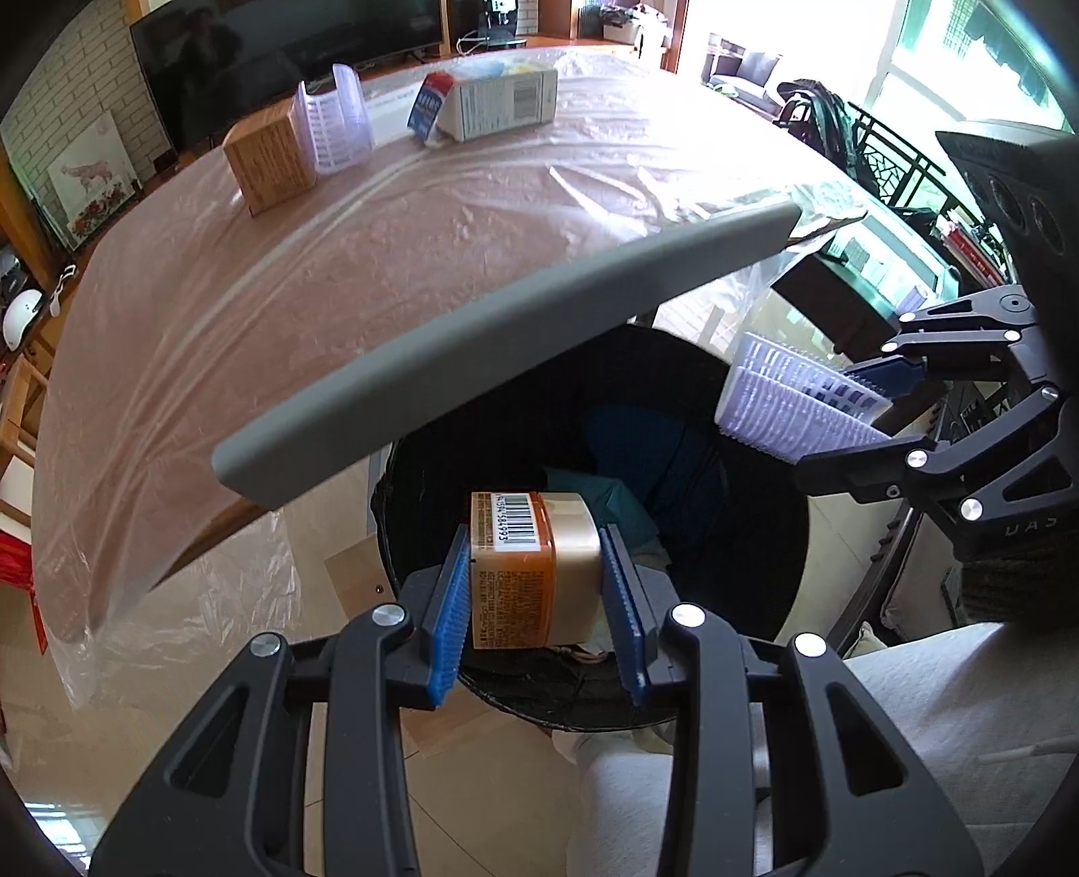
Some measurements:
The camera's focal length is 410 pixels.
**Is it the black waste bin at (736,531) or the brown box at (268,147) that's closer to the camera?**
The closer one is the brown box.

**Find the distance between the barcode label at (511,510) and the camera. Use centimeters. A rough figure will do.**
Close to 12 cm.

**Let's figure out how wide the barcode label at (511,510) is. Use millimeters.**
Maybe 12 mm.

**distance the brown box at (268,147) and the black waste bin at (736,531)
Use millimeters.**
It comes to 389 mm.

